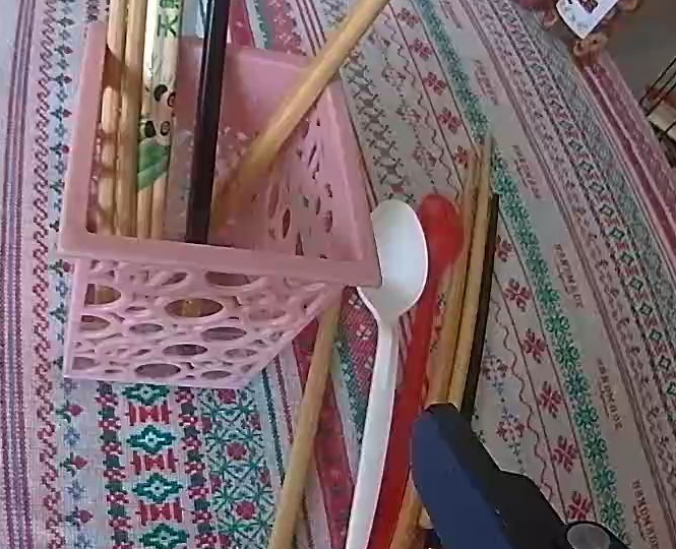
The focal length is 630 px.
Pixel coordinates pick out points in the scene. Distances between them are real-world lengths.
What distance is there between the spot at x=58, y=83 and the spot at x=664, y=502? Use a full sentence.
The real-world distance between the spot at x=58, y=83 and the spot at x=664, y=502 is approximately 38.5 centimeters.
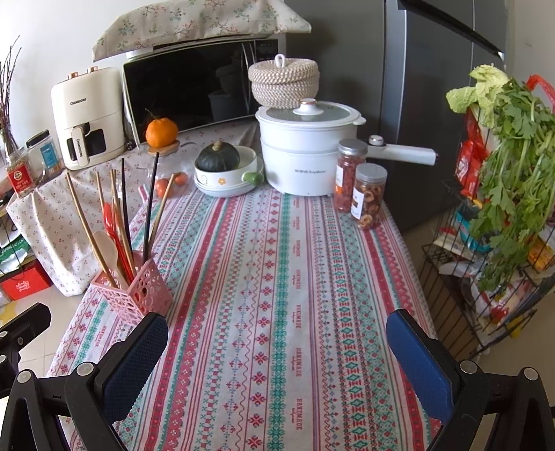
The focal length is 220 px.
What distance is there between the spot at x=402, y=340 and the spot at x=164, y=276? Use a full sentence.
The real-world distance between the spot at x=402, y=340 and the spot at x=164, y=276 is approximately 42.1 centimeters.
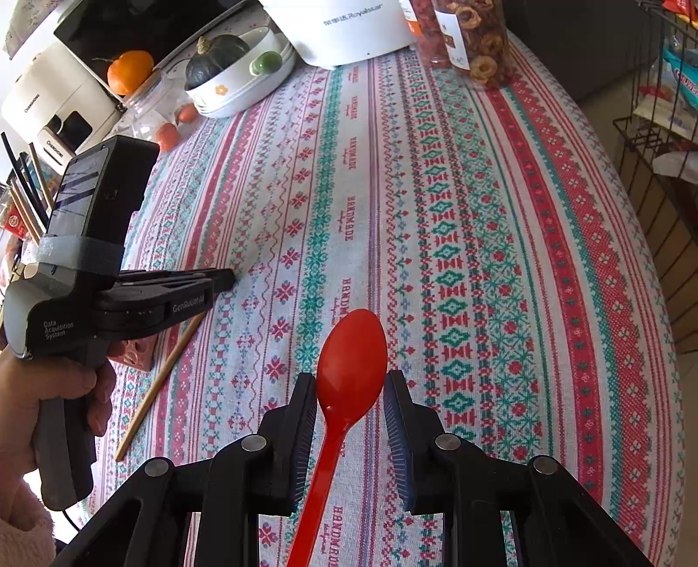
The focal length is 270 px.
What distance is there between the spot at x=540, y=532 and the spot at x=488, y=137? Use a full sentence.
The real-world distance between the spot at x=540, y=532 and the spot at x=488, y=137 is approximately 25.2 centimeters.
